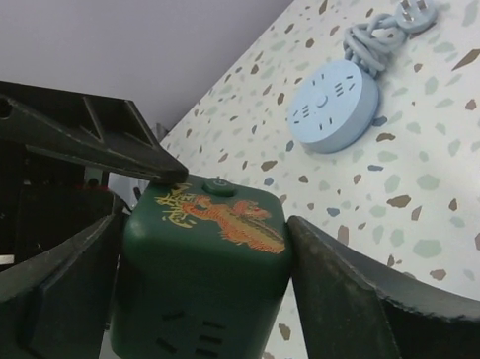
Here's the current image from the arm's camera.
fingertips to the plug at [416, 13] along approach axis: 30.4 cm.
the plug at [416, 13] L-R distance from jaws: Right by 21.9 cm.
